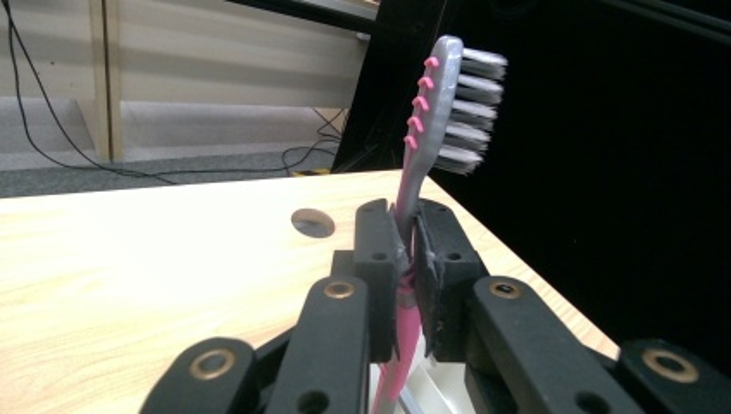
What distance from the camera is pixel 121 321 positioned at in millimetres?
257

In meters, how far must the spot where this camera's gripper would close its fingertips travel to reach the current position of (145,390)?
0.213

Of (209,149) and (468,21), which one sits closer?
(468,21)

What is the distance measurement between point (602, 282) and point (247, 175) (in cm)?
138.7

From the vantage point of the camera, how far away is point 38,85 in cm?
110.4

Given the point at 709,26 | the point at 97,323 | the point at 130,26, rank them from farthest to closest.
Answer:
1. the point at 130,26
2. the point at 709,26
3. the point at 97,323

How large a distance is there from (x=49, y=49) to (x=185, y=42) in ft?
1.237

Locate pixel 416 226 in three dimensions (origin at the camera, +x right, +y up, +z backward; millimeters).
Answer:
(13, -5, -100)

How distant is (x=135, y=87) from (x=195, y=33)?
0.277 meters

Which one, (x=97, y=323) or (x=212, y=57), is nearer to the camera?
(x=97, y=323)

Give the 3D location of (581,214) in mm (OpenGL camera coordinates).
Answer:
(652, -23, -1123)

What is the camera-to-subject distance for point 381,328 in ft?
0.266

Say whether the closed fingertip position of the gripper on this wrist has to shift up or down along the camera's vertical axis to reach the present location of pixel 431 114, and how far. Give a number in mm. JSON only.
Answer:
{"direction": "up", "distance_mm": 29}

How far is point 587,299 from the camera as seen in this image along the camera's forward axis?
114.0 cm

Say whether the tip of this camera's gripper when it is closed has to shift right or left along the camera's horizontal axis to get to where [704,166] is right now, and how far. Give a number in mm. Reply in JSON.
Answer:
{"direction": "right", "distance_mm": 808}

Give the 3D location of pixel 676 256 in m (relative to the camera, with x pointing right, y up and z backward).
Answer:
(0.801, -0.126, -0.956)

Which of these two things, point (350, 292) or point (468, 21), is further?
point (468, 21)

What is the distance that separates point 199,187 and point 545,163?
1.108 metres

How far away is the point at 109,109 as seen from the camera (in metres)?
1.268

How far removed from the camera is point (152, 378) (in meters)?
0.235

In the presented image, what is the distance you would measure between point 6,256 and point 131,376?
0.447 ft

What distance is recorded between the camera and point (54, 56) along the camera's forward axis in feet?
3.555

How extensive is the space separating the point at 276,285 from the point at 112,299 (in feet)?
0.394

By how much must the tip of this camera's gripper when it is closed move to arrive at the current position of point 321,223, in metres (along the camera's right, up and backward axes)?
(-0.059, -0.011, -0.305)

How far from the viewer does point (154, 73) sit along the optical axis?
128.6 centimetres

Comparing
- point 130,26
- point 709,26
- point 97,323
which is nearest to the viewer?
point 97,323

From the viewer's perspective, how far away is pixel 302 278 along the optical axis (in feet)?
1.125
